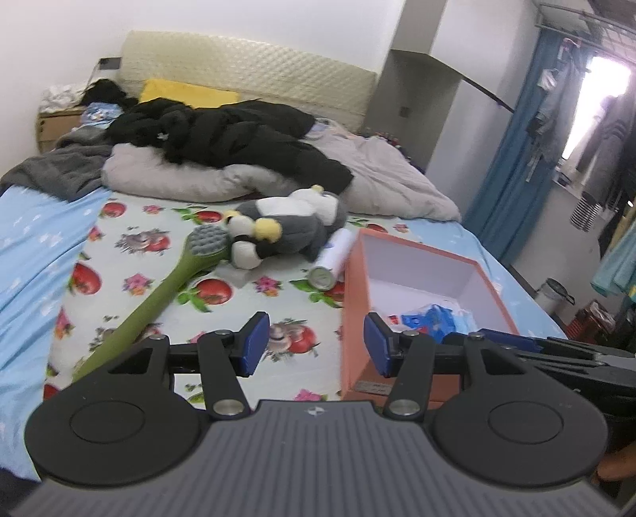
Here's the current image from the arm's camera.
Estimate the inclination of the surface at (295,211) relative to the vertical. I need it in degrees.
83 degrees.

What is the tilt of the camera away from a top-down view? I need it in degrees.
55 degrees.

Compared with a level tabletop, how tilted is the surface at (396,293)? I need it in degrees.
2 degrees.

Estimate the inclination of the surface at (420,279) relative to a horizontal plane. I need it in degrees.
87 degrees.

